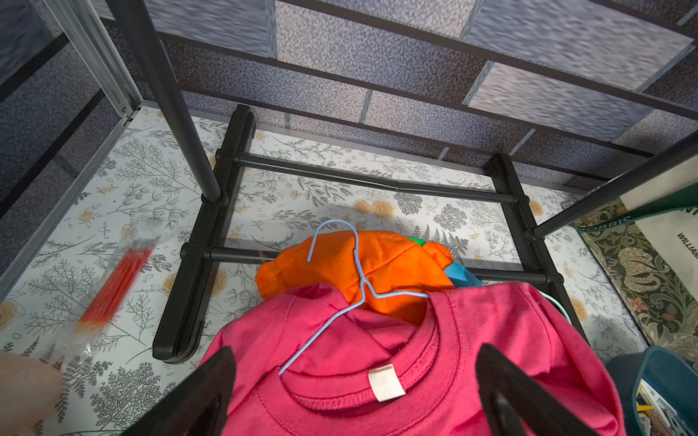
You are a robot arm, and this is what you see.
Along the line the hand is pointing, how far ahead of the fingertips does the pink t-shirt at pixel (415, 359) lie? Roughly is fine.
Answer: 8 centimeters
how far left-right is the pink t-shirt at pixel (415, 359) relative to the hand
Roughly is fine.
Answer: 6 centimeters right
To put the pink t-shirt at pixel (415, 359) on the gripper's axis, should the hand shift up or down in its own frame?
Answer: down
